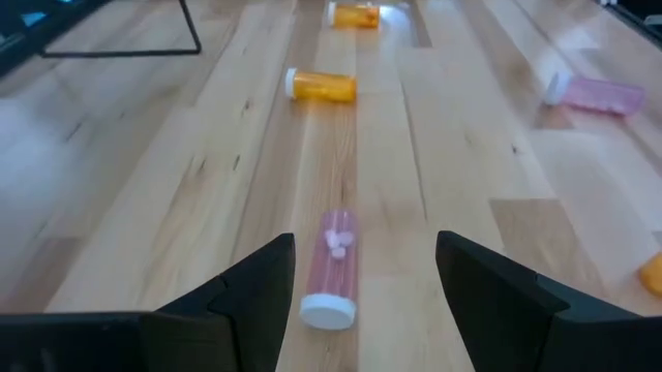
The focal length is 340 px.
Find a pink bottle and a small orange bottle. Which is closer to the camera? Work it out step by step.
Pink bottle: at (327, 313), depth ≈ 15.7 cm
Small orange bottle: at (318, 86), depth ≈ 30.4 cm
Compare the depths: 15.7 < 30.4
Answer: pink bottle
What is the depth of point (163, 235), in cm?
21.6
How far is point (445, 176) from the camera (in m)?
0.240
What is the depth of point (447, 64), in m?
0.350
